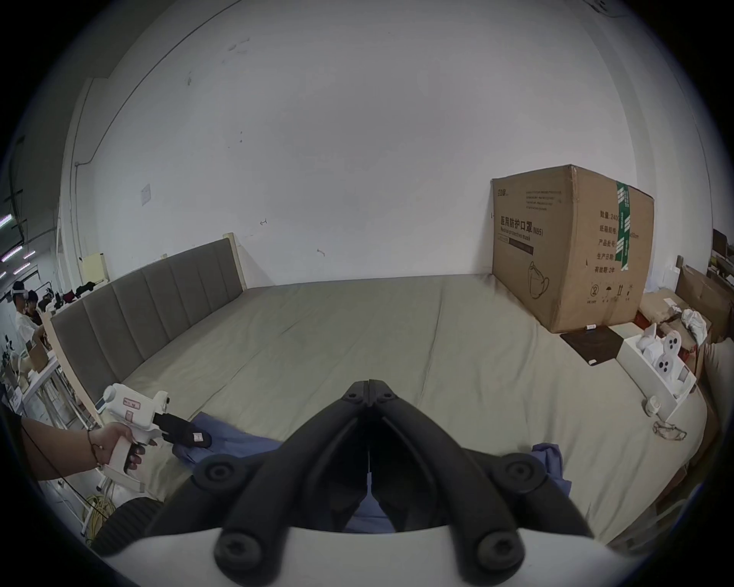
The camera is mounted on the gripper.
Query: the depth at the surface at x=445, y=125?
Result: Looks like 817 millimeters.
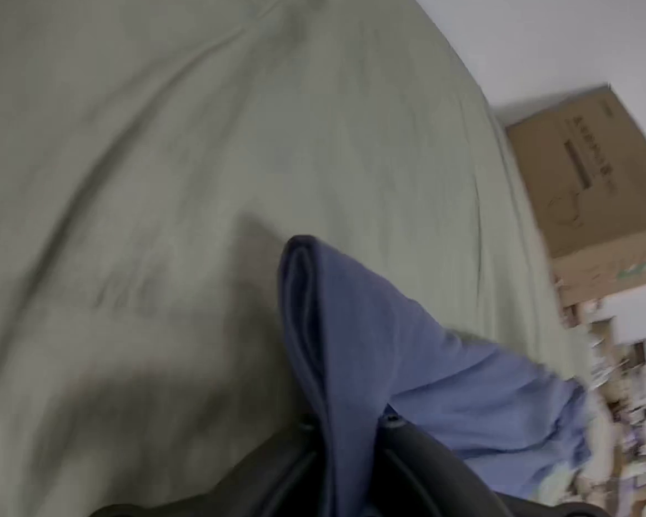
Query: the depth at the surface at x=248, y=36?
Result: Looks like 127 millimeters.
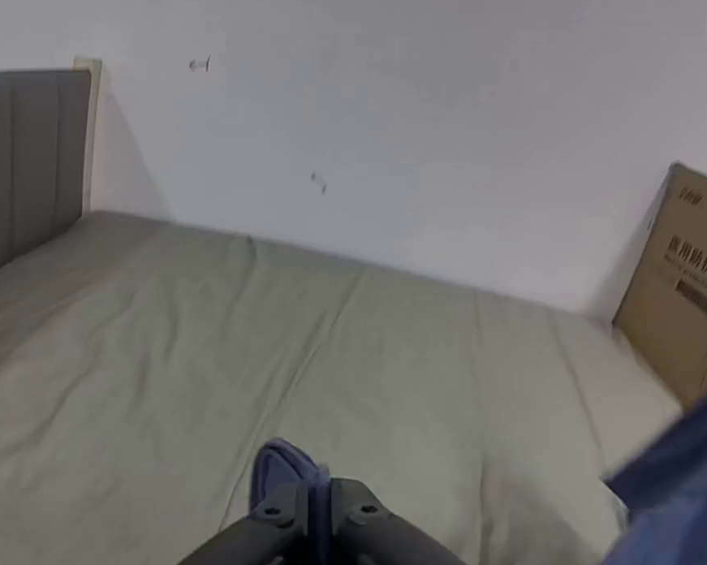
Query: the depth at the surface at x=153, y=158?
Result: Looks like 1050 millimeters.
